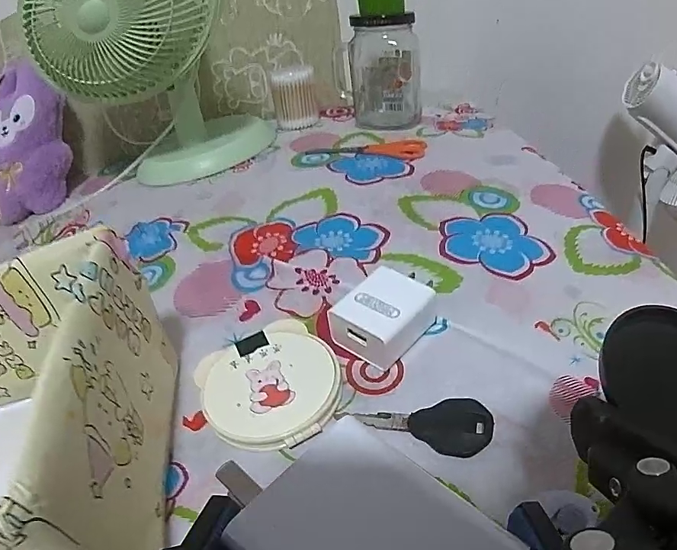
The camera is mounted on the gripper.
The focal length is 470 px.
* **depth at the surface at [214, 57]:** 58.4cm
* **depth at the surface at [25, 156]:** 49.6cm
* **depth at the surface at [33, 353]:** 22.4cm
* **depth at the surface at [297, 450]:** 20.6cm
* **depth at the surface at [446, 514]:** 8.8cm
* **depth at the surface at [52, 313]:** 21.6cm
